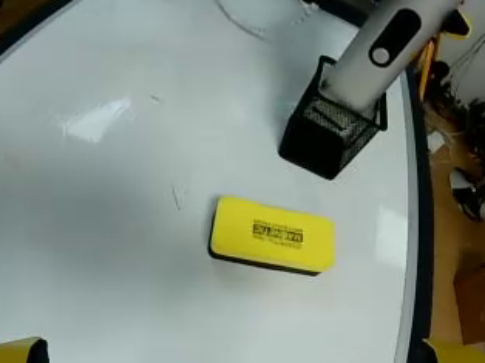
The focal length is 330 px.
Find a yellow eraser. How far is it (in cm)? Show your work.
Pixel: (257, 235)
Endpoints: (214, 225), (334, 249)
Size in pixels = sqrt((334 - 214)^2 + (249 - 225)^2) = 122 px
Actual size ≈ 10.8 cm
Depth = focal length * actual size / size in pixels = 330 * 10.8 / 122 = 29.2 cm
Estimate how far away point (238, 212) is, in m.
0.281
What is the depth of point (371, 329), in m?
0.278
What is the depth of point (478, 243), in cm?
148.1
